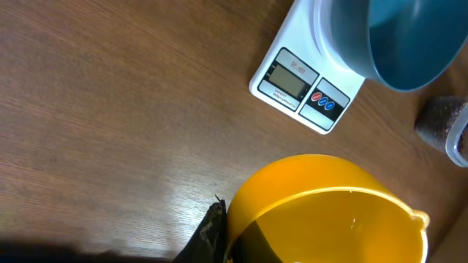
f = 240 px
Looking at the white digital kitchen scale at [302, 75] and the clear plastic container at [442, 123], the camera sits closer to the white digital kitchen scale.
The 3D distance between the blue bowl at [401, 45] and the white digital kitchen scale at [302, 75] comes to 132 mm.
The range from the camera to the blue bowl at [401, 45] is 292 mm.
